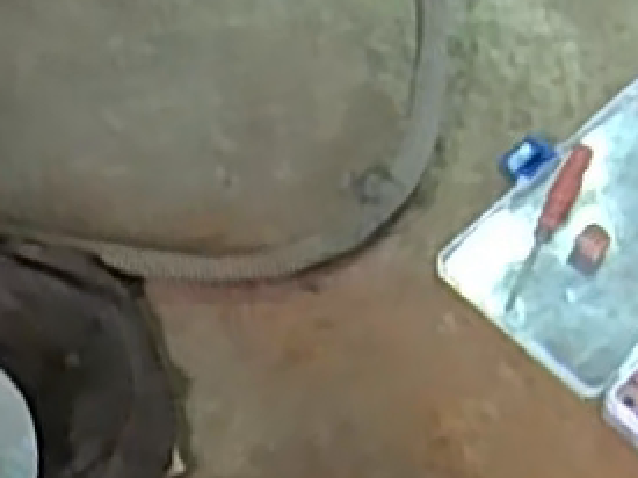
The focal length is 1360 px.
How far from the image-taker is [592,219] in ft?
2.28

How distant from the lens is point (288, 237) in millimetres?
682

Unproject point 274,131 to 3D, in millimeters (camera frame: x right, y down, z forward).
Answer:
(-23, -57, 717)

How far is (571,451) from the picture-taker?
25.44 inches

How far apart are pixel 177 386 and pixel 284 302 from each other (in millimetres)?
69

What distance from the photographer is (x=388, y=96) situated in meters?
0.73

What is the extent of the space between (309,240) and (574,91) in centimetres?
18.0

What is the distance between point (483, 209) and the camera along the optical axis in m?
0.70

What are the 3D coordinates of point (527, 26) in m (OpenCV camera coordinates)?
(0.116, -0.119, 0.777)

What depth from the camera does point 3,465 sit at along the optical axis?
1.933 ft

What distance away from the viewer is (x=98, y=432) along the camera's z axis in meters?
0.61

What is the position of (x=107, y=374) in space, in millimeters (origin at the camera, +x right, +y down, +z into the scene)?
(-97, 63, 627)

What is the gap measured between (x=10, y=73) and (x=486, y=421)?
30.2 cm

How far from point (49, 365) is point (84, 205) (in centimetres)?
9.2

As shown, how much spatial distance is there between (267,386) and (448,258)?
0.11 meters

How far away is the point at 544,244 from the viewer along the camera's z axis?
694 millimetres

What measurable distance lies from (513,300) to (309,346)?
10.2 cm

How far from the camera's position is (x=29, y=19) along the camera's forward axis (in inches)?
28.90
